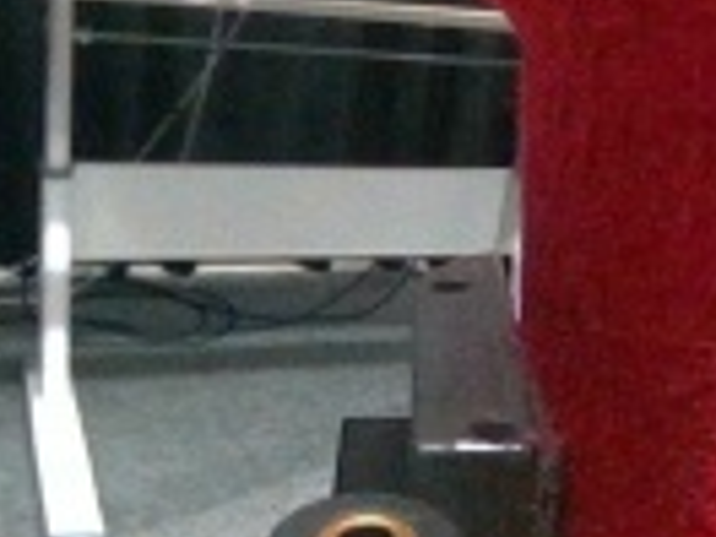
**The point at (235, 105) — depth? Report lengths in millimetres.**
1910

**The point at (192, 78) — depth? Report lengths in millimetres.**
1869

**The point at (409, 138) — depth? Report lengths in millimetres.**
2022

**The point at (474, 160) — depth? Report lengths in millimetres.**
2075

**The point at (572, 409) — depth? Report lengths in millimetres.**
79

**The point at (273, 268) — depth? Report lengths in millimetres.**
2352

